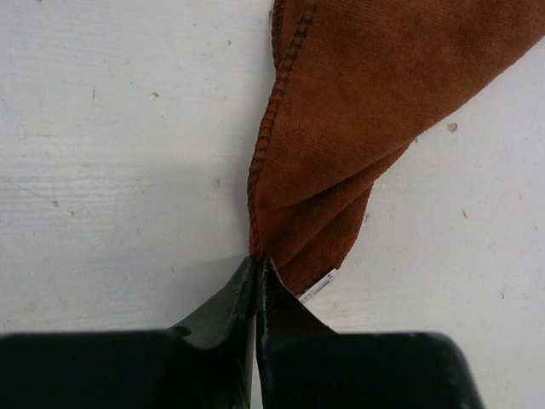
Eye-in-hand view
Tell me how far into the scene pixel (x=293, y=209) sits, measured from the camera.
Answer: 14.5 cm
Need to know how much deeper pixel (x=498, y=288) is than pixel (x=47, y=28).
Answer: 5.2 cm
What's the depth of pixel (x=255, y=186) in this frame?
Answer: 13.9 cm
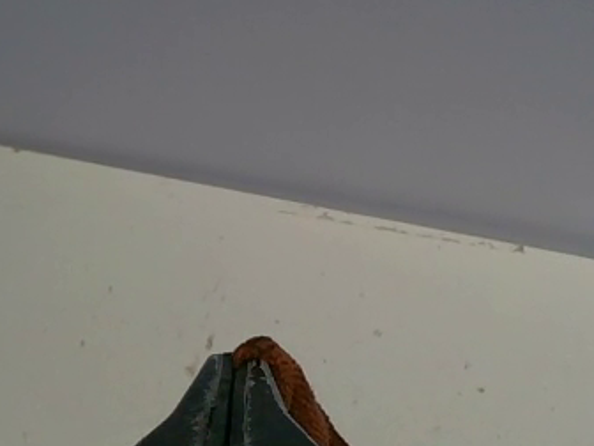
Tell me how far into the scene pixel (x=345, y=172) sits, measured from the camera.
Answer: 74.3 cm
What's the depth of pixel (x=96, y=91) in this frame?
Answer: 66.8 cm
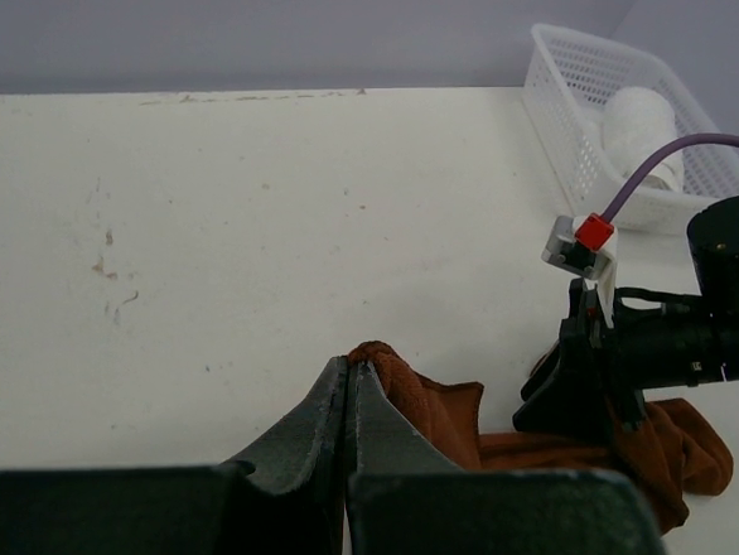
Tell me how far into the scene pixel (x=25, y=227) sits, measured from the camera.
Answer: 42.5 cm
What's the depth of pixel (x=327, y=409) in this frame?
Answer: 10.1 cm
